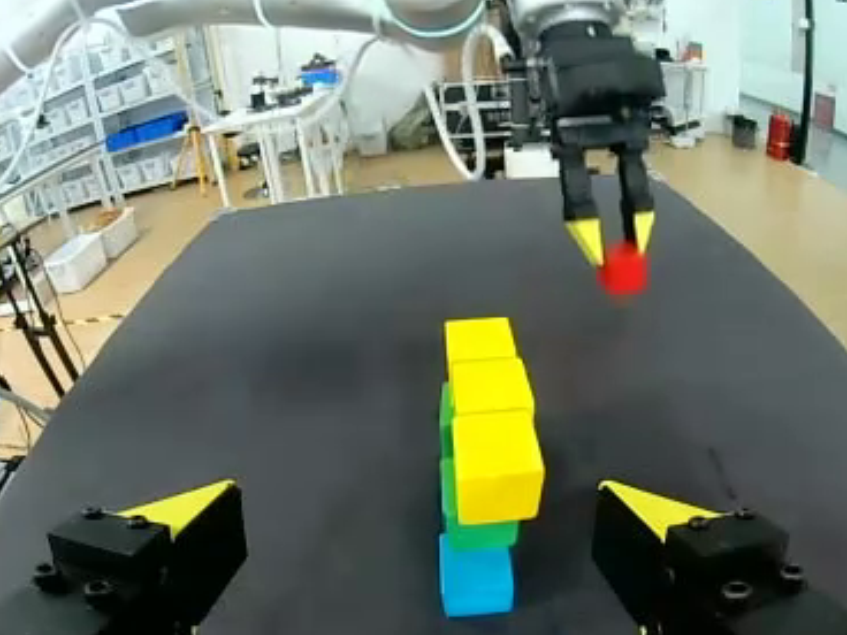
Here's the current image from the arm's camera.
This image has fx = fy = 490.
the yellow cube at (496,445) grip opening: 2.9 cm
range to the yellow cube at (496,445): 16.6 cm
